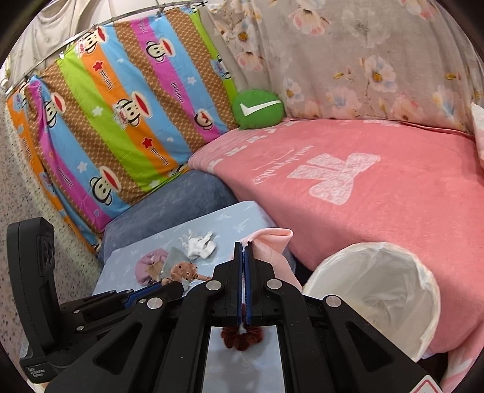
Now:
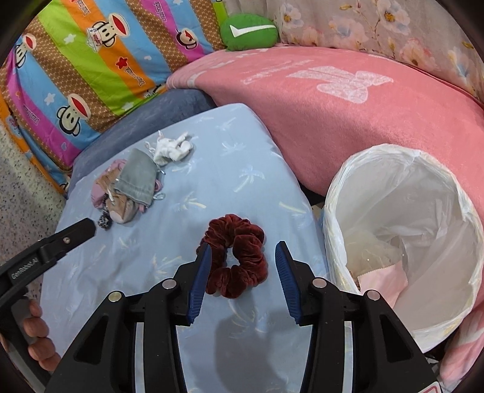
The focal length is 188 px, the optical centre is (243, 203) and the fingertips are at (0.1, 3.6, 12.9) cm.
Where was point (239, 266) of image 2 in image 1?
[246, 333]
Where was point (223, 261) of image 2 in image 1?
[237, 330]
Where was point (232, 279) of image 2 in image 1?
[242, 340]
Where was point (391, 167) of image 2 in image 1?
[361, 258]
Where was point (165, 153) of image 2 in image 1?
[196, 252]
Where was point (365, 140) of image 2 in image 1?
[343, 236]
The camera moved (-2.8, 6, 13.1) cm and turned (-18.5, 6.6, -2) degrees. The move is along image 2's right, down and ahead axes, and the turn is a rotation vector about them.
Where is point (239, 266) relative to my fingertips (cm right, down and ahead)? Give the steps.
Same point in image 1: (246, 333)
Lens distortion: too large to triangulate
Depth: about 16.9 cm
Right of the camera: about -0.3 cm
Down from the camera: about 5.9 cm
Offset = (right, down, depth) - fingertips = (-0.3, 5.9, 16.9) - (0.1, 3.6, 12.9) = (-0.4, 2.3, 4.0) cm
Between the fingers? no
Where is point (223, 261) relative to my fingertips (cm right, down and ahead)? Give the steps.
Same point in image 1: (237, 330)
Lens distortion: too large to triangulate
Depth: about 18.6 cm
Right of the camera: about -2.0 cm
Down from the camera: about 6.0 cm
Offset = (right, down, depth) - fingertips = (-2.0, 6.0, 18.6) - (0.1, 3.6, 12.9) = (-2.1, 2.4, 5.7) cm
Between the fingers? no
